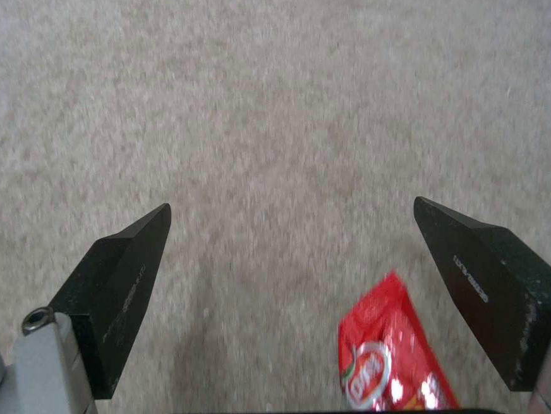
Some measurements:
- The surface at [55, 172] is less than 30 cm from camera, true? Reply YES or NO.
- YES
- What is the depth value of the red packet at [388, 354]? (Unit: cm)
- 10.6 cm
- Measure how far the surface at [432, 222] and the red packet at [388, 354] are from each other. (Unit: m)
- 0.039 m
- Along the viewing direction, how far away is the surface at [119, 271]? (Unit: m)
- 0.089 m
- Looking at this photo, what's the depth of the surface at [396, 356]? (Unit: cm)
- 10.5 cm
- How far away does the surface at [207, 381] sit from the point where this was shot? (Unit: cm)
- 11.7 cm
